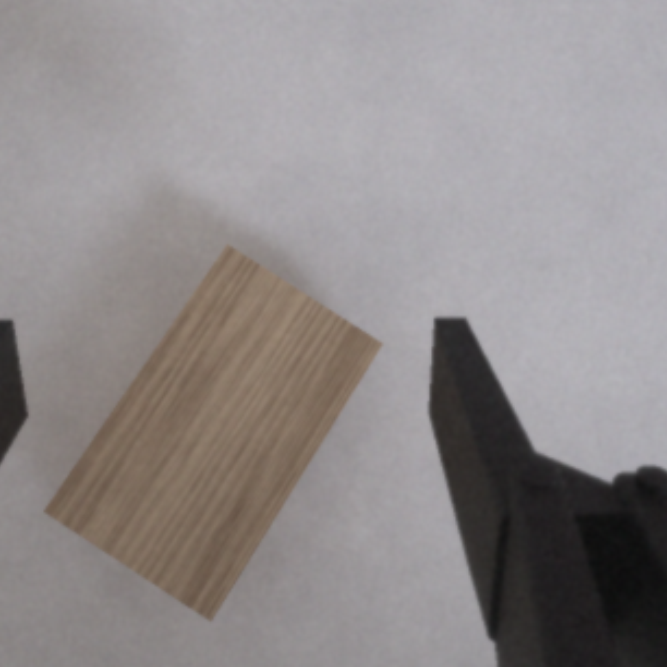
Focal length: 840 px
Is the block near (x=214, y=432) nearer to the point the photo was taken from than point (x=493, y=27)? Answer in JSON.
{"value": true}
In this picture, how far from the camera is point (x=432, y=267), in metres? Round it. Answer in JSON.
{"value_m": 0.27}
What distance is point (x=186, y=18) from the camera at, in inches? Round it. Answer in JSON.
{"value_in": 11}
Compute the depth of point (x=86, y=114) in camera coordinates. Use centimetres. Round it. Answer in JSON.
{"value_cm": 27}
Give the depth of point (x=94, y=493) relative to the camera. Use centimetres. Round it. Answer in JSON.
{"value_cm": 22}
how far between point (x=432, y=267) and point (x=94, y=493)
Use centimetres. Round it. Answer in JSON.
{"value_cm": 13}
